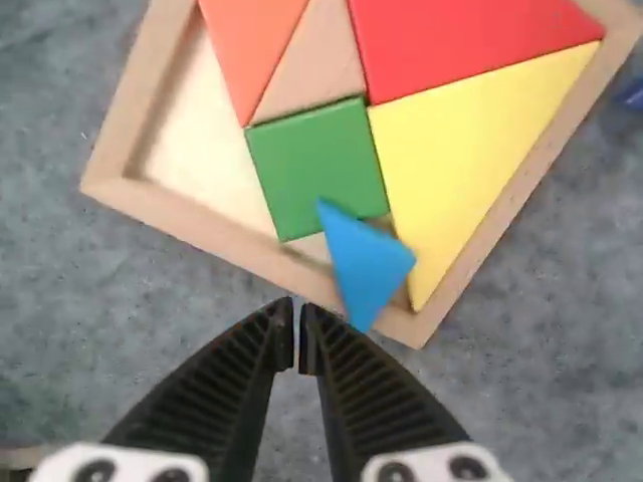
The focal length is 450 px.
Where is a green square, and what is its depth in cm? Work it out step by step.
Pixel: (316, 166)
Edges: (262, 184), (376, 154)
Apparent span = sqrt((376 - 262)^2 + (184 - 154)^2) = 118 px
Real span: about 3.4 cm
Depth = focal length * real span / apparent span = 450 * 3.4 / 118 = 13.0 cm
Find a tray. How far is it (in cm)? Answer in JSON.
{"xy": [112, 181], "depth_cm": 13.1}
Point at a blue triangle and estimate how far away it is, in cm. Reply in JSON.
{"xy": [364, 263], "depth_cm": 13.7}
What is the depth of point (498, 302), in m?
0.16
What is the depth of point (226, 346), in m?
0.10
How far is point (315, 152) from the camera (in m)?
0.13
